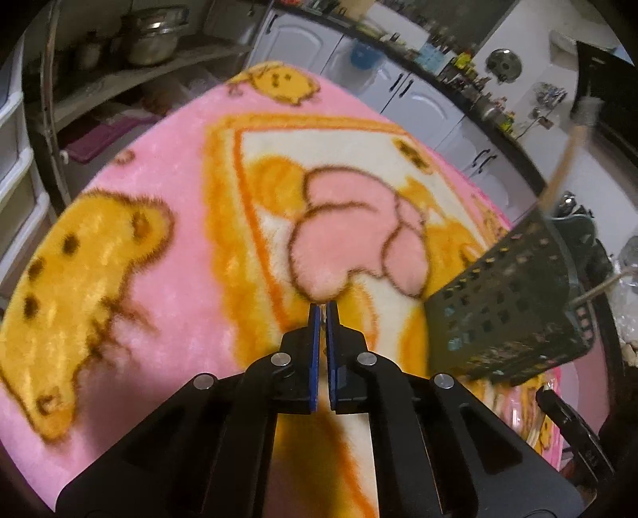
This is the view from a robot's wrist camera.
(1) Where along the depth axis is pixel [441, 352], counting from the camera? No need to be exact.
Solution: about 15 centimeters
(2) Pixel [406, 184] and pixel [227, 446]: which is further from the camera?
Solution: pixel [406, 184]
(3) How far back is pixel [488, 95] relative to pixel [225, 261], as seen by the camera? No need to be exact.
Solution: about 113 centimeters
